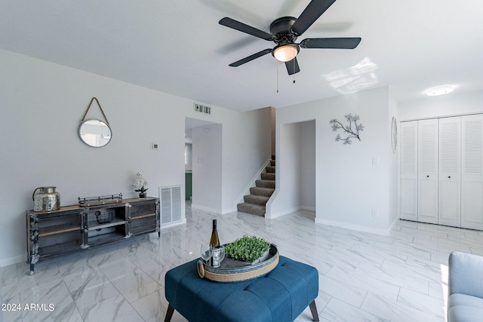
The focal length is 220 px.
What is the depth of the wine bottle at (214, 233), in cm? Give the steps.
Edge pixels: (214, 218), (214, 247)
True size ~ 24.4 cm
Size in pixels = 247 - 218 = 29 px
Distance = focal length * true size / size in pixels = 220 * 24.4 / 29 = 185.1 cm
